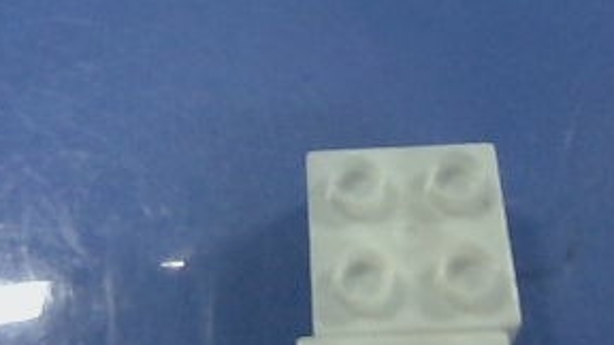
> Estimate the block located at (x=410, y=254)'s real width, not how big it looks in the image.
0.032 metres
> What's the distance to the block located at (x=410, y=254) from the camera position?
0.157 metres
